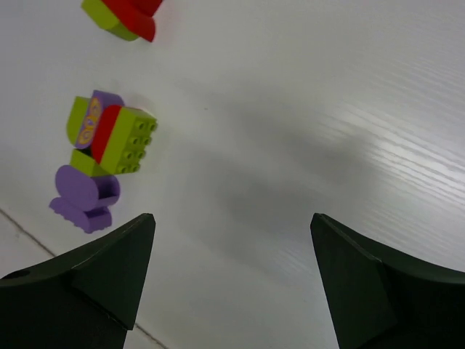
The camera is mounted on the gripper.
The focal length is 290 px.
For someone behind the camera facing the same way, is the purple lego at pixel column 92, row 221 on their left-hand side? yes
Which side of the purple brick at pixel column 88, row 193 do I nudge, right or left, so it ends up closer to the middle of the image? left
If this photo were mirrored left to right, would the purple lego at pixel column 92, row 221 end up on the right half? yes
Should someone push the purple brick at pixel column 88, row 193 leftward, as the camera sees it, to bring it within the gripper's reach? no
